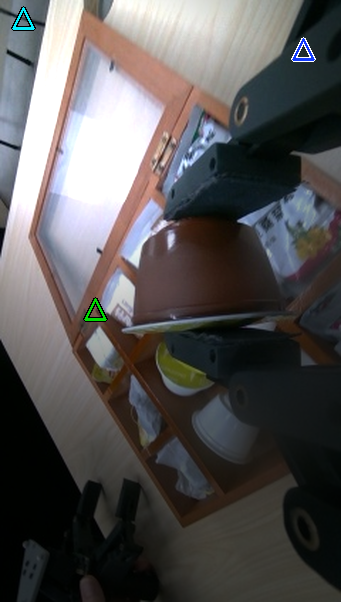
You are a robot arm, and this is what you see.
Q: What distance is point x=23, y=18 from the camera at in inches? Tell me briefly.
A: That's 63.7 inches.
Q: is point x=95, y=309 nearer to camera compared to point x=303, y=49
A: no
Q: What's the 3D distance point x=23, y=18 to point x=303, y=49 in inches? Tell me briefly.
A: Estimated: 89.5 inches.
